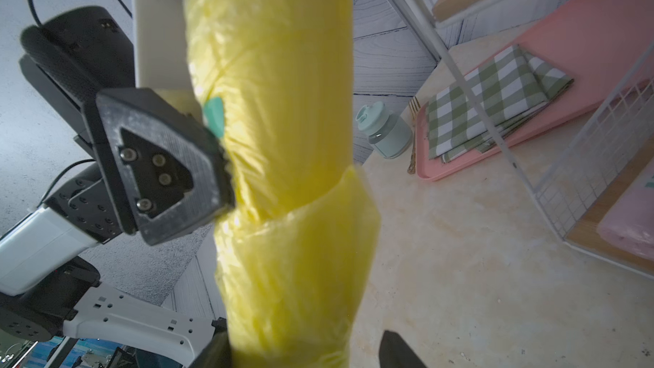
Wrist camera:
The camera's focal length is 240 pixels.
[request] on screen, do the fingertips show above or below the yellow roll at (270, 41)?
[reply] below
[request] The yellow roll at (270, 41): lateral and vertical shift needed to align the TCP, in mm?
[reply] left by 9, up by 93
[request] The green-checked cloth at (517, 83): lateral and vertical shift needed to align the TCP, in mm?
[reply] right by 292, up by 73
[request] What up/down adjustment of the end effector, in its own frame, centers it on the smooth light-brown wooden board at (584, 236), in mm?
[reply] down by 34
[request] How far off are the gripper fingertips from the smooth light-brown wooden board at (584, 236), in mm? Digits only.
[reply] 272
